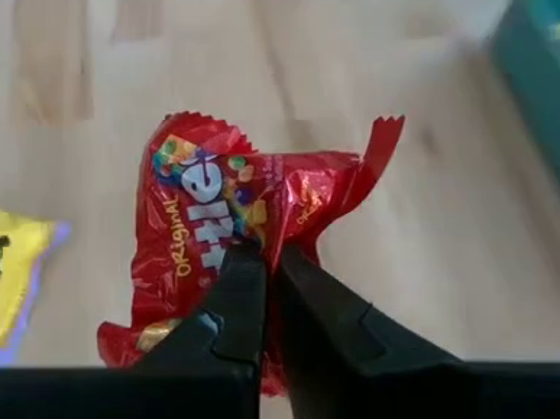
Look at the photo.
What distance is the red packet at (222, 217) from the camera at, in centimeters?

10

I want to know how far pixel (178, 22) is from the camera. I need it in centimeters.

26

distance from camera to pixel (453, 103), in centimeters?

27

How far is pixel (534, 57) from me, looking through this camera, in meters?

0.24

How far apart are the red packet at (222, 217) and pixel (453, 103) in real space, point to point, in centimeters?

20

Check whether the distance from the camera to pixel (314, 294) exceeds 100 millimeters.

No.

